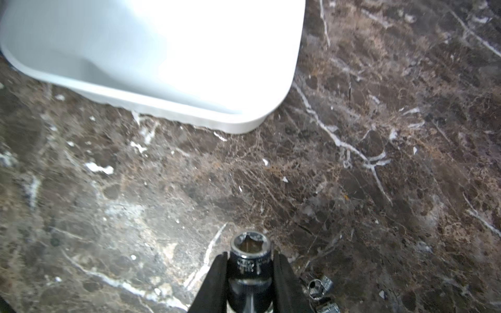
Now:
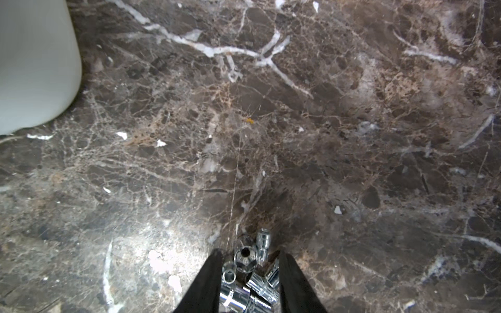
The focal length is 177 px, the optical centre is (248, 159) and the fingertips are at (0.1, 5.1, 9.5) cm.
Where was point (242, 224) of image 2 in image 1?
[312, 263]
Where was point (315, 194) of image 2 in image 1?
[370, 272]
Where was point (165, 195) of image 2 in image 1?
[272, 213]
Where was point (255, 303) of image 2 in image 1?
out of view
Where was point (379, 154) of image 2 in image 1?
[426, 271]
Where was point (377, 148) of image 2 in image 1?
[426, 266]
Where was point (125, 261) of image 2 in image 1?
[228, 241]
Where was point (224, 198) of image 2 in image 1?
[308, 237]
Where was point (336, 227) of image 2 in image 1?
[376, 306]
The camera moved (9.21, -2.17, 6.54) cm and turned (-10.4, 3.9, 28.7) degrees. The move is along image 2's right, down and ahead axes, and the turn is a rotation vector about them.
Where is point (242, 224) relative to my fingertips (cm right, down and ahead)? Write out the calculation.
In image 1: (312, 263)
Lens distortion: small
Corrected for the turn = (312, 263) rotated by (10.4, -3.9, -28.7) degrees = (326, 187)
Disparity in x = 326 − 242 = 84 px
Pixels from centre = 326 − 248 = 78 px
Depth = (focal length × move right − pixels from centre × move ahead) ÷ disparity = (177 × 9.21 − 78 × 6.54) ÷ 84 = (1630.17 − 510.12) ÷ 84 = 1120.05 ÷ 84 = 13.3 cm
Right of the camera ≈ -0.4 cm
Down from the camera ≈ 4.5 cm
From the fingertips = (right, down, depth) − fingertips = (-0.4, 4.5, 13.3) − (0.1, 5.1, 9.5) = (-0.5, -0.6, 3.8) cm
Between the fingers? no
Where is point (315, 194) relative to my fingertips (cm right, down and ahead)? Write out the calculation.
In image 1: (370, 272)
Lens distortion: small
Corrected for the turn = (370, 272) rotated by (10.4, -3.9, -28.7) degrees = (374, 169)
Disparity in x = 374 − 315 = 59 px
Pixels from centre = 374 − 248 = 126 px
Depth = (focal length × move right − pixels from centre × move ahead) ÷ disparity = (177 × 9.21 − 126 × 6.54) ÷ 59 = (1630.17 − 824.04) ÷ 59 = 806.13 ÷ 59 = 13.7 cm
Right of the camera ≈ 5.2 cm
Down from the camera ≈ 2.5 cm
From the fingertips = (right, down, depth) − fingertips = (5.2, 2.5, 13.7) − (0.1, 5.1, 9.5) = (5.1, -2.6, 4.2) cm
Between the fingers? no
